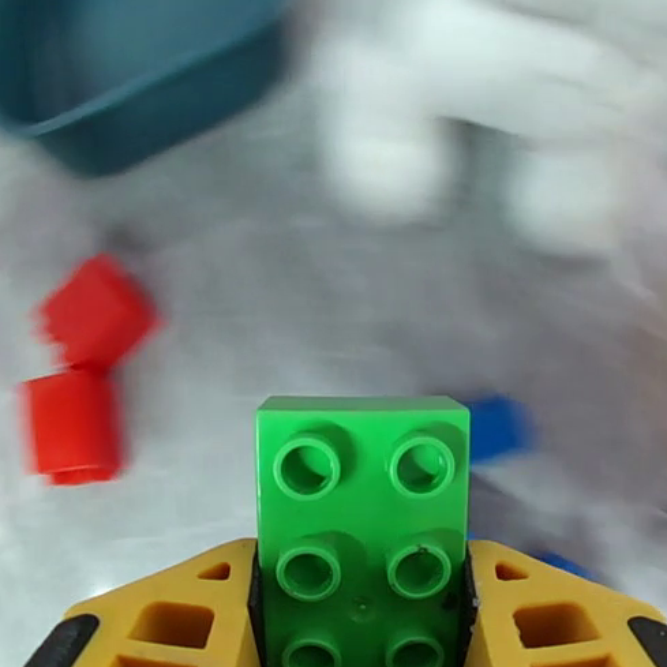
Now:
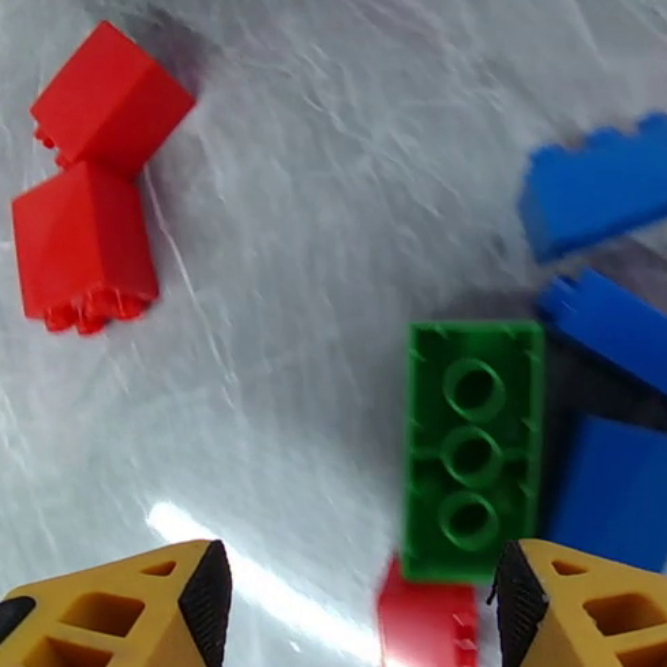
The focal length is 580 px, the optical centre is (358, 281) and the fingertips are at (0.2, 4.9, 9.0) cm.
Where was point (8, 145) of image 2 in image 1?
[13, 310]
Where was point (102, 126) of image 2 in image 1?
[98, 341]
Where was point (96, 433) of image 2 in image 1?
[74, 552]
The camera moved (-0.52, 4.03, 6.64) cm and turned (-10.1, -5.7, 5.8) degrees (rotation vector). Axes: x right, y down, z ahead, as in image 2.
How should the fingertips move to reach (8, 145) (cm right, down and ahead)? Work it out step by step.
Match in image 1: (13, 310)
Lens distortion: too large to triangulate
Depth ≈ 19.3 cm
Right of the camera ≈ -14.0 cm
Down from the camera ≈ -5.5 cm
From the fingertips = (right, down, depth) − fingertips = (-14.0, -5.5, 19.3) − (0.2, 4.9, 9.0) = (-14.2, -10.4, 10.3) cm
Is that point where the fingertips would close? no
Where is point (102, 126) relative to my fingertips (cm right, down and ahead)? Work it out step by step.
Match in image 1: (98, 341)
Lens distortion: too large to triangulate
Depth ≈ 14.9 cm
Right of the camera ≈ -7.3 cm
Down from the camera ≈ -4.5 cm
From the fingertips = (right, down, depth) − fingertips = (-7.3, -4.5, 14.9) − (0.2, 4.9, 9.0) = (-7.5, -9.4, 5.9) cm
Is that point where the fingertips would close? no
